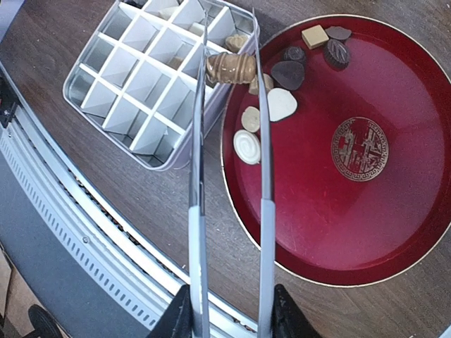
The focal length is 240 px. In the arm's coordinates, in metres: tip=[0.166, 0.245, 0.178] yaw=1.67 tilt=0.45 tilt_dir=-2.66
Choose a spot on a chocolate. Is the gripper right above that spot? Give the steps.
Chocolate: pixel (289, 73)
Spot straight below the gripper: (259, 217)
Offset right in the image ≈ 0.036 m
Offset up in the image ≈ 0.150 m
Image right, in the arm's axes = (cos(yaw), sin(yaw)) = (cos(1.67), sin(1.67)) = (-0.099, 0.995)
Image up, in the arm's axes = (-sin(yaw), cos(yaw)) = (-0.995, -0.099)
Move = offset right * image right + offset up * image up = 0.036 * (-0.099, 0.995) + 0.150 * (-0.995, -0.099) = (-0.153, 0.021) m
Target = tip + move = (0.166, 0.245) + (-0.153, 0.021) = (0.013, 0.266) m
Length of the move = sqrt((-0.153)^2 + 0.021^2) = 0.154 m
Lined up (within 0.02 m)? 0.154 >= 0.02, so no
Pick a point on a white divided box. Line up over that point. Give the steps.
White divided box: pixel (132, 80)
Spot straight below the gripper: (259, 217)
Offset right in the image ≈ -0.124 m
Offset up in the image ≈ 0.147 m
Image right, in the arm's axes = (cos(yaw), sin(yaw)) = (cos(1.67), sin(1.67)) = (-0.099, 0.995)
Image up, in the arm's axes = (-sin(yaw), cos(yaw)) = (-0.995, -0.099)
Move = offset right * image right + offset up * image up = -0.124 * (-0.099, 0.995) + 0.147 * (-0.995, -0.099) = (-0.134, -0.138) m
Target = tip + move = (0.166, 0.245) + (-0.134, -0.138) = (0.032, 0.107) m
Length of the move = sqrt((-0.134)^2 + (-0.138)^2) = 0.192 m
Lined up to begin with (within 0.02 m)? 0.192 >= 0.02, so no
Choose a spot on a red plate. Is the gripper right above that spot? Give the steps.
Red plate: pixel (363, 210)
Spot straight below the gripper: (259, 217)
Offset right in the image ≈ 0.119 m
Offset up in the image ≈ 0.004 m
Image right, in the arm's axes = (cos(yaw), sin(yaw)) = (cos(1.67), sin(1.67)) = (-0.099, 0.995)
Image up, in the arm's axes = (-sin(yaw), cos(yaw)) = (-0.995, -0.099)
Move = offset right * image right + offset up * image up = 0.119 * (-0.099, 0.995) + 0.004 * (-0.995, -0.099) = (-0.016, 0.118) m
Target = tip + move = (0.166, 0.245) + (-0.016, 0.118) = (0.150, 0.363) m
Length of the move = sqrt((-0.016)^2 + 0.118^2) = 0.119 m
Lined up (within 0.02 m)? 0.119 >= 0.02, so no
